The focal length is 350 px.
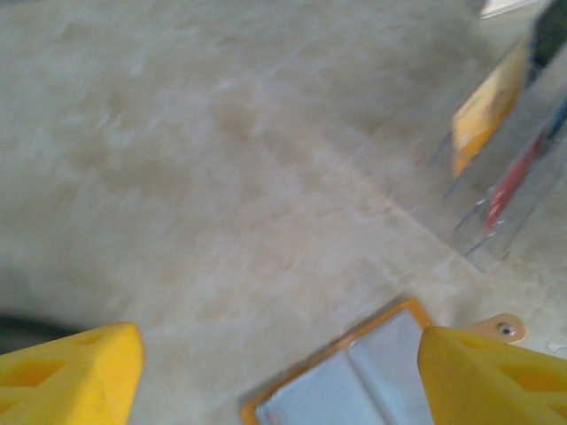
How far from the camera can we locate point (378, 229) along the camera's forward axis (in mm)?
300

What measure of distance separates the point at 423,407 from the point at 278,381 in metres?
0.106

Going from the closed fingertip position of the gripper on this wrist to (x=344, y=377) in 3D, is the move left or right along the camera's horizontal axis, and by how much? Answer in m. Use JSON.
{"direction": "right", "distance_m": 0.048}

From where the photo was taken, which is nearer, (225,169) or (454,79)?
(225,169)

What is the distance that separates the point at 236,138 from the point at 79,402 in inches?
10.90

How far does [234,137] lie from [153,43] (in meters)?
0.138

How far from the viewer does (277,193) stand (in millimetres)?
306

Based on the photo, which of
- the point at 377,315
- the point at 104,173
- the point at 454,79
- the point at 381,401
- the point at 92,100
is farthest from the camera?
the point at 454,79

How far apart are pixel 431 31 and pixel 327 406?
0.387 metres

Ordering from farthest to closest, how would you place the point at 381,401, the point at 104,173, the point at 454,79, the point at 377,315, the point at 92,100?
the point at 454,79 > the point at 92,100 > the point at 104,173 > the point at 377,315 > the point at 381,401

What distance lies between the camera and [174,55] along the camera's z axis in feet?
1.145

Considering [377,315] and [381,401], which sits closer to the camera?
[381,401]

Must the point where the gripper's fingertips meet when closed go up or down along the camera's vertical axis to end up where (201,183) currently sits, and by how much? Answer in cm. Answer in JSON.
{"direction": "up", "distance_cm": 6.2}

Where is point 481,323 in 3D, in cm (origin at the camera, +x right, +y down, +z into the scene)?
(15.2, 8.1, 25.7)

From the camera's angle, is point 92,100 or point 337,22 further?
point 337,22

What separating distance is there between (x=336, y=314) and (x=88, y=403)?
226mm

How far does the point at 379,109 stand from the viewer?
341 mm

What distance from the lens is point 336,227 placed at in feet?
0.981

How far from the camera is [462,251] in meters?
0.298

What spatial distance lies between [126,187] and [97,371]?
0.829 feet

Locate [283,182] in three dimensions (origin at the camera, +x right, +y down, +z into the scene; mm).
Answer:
(6, -29, 310)

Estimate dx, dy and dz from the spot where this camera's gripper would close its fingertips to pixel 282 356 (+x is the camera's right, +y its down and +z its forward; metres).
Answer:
(0.003, 0.072, 0.169)

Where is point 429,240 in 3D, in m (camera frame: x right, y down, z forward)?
(0.131, 0.022, 0.300)

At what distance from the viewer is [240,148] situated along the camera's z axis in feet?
1.046

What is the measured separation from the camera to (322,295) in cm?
28.0

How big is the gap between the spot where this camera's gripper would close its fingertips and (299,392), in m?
0.179

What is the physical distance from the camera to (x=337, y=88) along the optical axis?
34.6 centimetres
